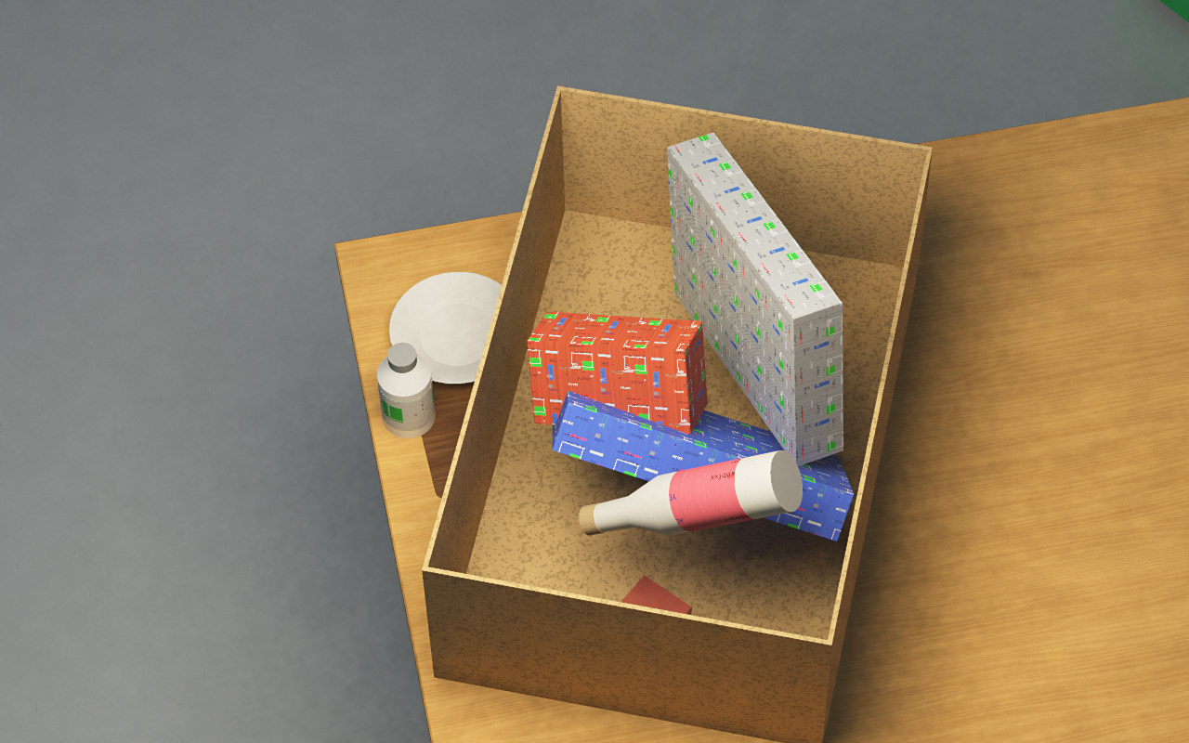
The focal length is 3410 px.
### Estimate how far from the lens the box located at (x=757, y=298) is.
approx. 3.4m

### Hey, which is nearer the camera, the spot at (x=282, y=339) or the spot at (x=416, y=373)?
the spot at (x=416, y=373)

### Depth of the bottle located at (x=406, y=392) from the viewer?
approx. 3.6m

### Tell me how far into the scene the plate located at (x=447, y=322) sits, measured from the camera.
approx. 3.7m

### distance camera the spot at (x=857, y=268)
approx. 3.7m

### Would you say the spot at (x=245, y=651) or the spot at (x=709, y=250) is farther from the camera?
the spot at (x=245, y=651)

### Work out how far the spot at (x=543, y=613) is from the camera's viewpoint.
approx. 3.3m

